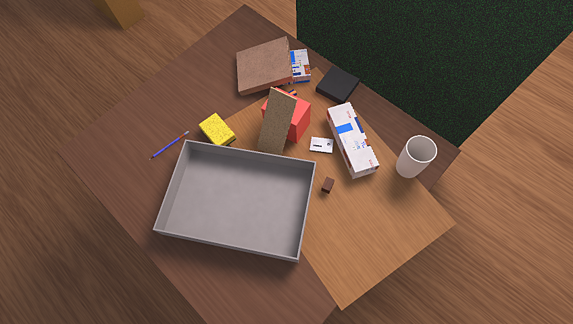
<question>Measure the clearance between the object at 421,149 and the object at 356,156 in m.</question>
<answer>0.05</answer>
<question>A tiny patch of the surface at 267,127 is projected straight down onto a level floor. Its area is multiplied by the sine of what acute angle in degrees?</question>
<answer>32</answer>
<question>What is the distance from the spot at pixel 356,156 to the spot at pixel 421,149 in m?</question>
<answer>0.16</answer>
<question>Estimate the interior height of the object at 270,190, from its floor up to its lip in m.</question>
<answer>0.05</answer>
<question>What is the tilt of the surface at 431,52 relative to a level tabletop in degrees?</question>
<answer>90</answer>
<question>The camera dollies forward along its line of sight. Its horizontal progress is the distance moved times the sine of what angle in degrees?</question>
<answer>24</answer>
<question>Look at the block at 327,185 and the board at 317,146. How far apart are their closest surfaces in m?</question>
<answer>0.08</answer>
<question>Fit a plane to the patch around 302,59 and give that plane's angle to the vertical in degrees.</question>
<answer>90</answer>
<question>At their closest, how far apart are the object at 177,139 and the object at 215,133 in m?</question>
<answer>0.03</answer>
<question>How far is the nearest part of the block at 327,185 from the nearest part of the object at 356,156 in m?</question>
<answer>0.05</answer>
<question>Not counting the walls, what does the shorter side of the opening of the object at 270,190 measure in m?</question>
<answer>0.24</answer>
